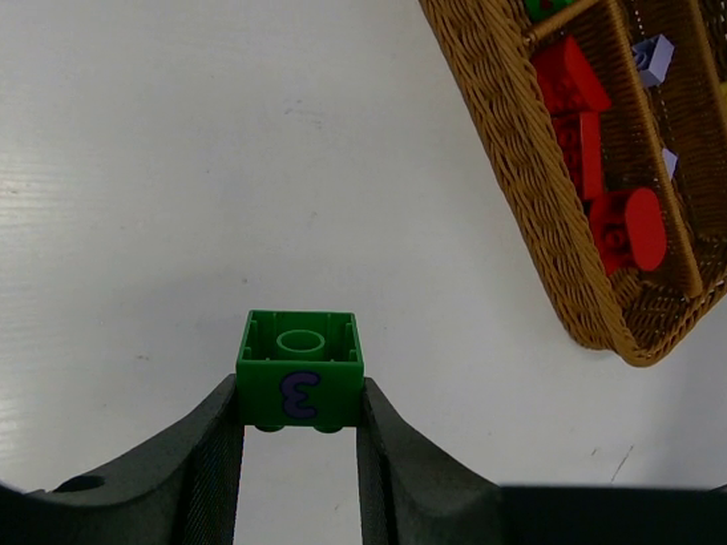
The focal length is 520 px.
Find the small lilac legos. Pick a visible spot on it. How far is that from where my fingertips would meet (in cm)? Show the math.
Where the fingertips would meet: pixel (301, 384), depth ≈ 14.9 cm
Small lilac legos: pixel (651, 56), depth ≈ 40.0 cm
Forward = object depth - fingertip depth = 40.0 - 14.9 = 25.1 cm
Right of the fingertips ≈ 26.2 cm
Down from the fingertips ≈ -22.5 cm
Total distance = √(forward² + right² + down²) = √(25.1² + 26.2² + (-22.5)²) = 42.7 cm
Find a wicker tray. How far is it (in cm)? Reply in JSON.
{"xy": [524, 173], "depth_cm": 37.7}
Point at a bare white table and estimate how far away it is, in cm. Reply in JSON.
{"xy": [99, 200], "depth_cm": 28.6}
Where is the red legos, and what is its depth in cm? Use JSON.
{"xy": [584, 120], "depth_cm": 37.7}
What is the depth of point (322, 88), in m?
0.33
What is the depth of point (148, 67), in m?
0.29
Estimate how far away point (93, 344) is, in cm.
29.4
